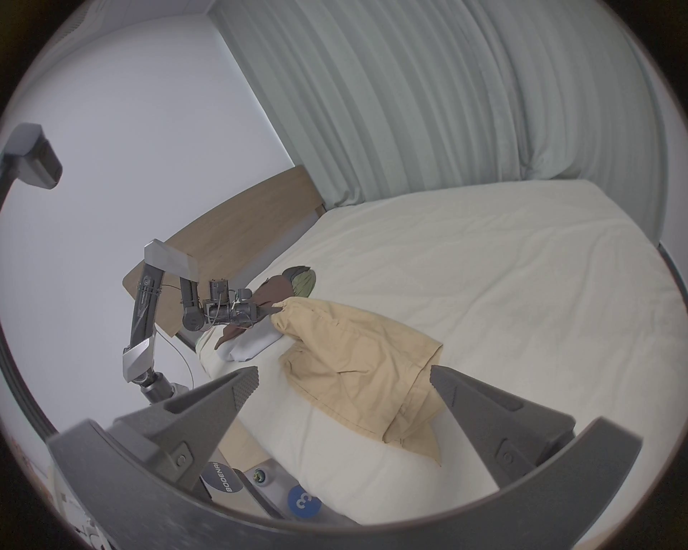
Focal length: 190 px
Answer this for the image: the surface at <436, 142> closer to the camera than the surface at <257, 165>? Answer yes or no.
Yes.
Along the viewing direction, how far away is the surface at <323, 387>? (in millimeters)
387 mm.
Is the surface at <374, 308> less than 1000 mm out from the lens? Answer yes or no.
Yes.
The surface at <357, 223> — depth? (in millimeters)
1097 mm.
depth of the surface at <314, 235>
(in millimeters)
1220 mm.
What's the spatial distance between the surface at <357, 223> and the surface at <314, 235>? (in millimeters)
306 mm.
What's the z-distance of the surface at <288, 386> from the camera? (in millimeters)
425 mm.
